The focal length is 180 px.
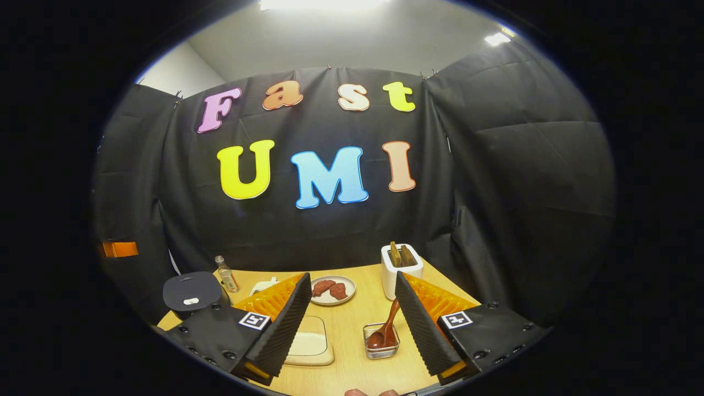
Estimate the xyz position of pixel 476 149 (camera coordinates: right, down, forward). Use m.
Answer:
(0.655, -0.313, 0.732)

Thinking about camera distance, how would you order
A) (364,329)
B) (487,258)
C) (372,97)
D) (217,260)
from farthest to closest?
(372,97), (487,258), (217,260), (364,329)

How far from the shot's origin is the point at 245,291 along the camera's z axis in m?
0.55

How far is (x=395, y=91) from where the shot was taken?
0.91m

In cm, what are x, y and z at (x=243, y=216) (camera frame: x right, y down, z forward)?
(-54.2, 8.7, 74.6)

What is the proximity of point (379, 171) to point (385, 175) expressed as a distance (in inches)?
1.57

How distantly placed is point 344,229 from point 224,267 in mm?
606

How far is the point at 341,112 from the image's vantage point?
829 millimetres

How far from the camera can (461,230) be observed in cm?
84.4

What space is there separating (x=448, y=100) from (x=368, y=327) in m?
1.36

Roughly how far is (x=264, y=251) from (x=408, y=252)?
68.6 centimetres

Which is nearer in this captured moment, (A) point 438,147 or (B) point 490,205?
(B) point 490,205

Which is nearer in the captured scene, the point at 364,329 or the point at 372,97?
the point at 364,329

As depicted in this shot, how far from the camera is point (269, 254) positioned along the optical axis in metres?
0.79

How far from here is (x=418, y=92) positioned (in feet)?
3.12

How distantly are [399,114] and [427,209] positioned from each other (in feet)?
2.19

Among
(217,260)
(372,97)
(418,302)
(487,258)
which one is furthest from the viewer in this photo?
(372,97)

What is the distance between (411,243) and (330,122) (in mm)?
879

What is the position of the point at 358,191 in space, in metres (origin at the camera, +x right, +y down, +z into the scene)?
(0.023, -0.058, 0.867)

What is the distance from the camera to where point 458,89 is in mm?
718

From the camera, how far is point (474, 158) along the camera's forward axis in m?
0.76

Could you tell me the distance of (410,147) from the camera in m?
0.94
